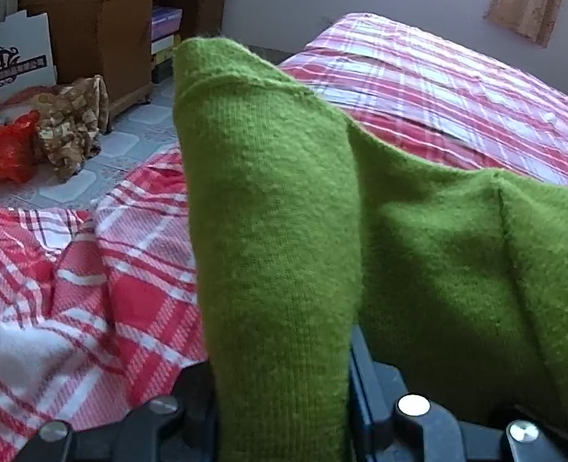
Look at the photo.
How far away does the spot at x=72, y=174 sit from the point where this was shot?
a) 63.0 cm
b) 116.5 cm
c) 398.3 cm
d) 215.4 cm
b
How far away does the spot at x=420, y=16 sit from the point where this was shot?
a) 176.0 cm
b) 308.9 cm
a
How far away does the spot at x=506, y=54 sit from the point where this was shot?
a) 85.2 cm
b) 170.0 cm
b
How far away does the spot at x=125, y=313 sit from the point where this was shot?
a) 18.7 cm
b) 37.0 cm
a
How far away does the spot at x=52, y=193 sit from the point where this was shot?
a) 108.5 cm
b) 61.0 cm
a
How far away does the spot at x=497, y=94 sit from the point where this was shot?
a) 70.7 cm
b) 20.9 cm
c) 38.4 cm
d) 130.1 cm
a
